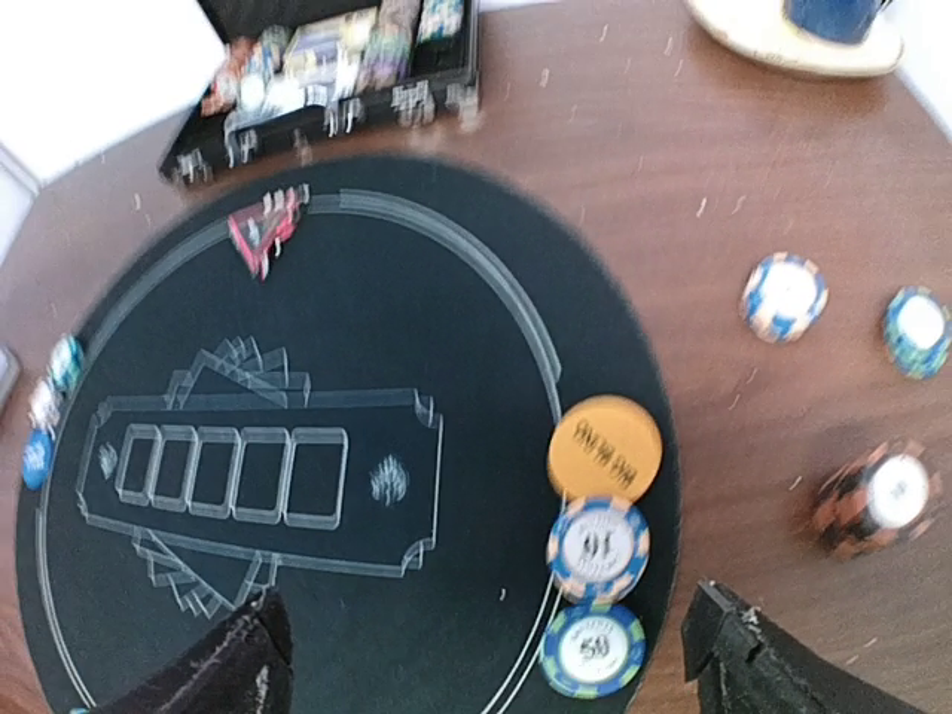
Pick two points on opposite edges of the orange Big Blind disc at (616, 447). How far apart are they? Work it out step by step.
Physical size ≈ 4.9 cm
Opposite edges: (551, 444), (661, 450)
Size in pixels = √((661 − 551)² + (450 − 444)²) = 110 px
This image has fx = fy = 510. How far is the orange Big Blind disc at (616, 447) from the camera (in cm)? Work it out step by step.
Depth = focal length × physical size ÷ size in pixels = 510 × 4.9 ÷ 110 = 22.7 cm
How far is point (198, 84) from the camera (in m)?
0.505
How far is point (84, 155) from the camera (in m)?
0.548
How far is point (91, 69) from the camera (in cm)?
45.0
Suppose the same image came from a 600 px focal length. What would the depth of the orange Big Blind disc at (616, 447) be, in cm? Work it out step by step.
Depth = focal length × physical size ÷ size in pixels = 600 × 4.9 ÷ 110 = 26.7 cm
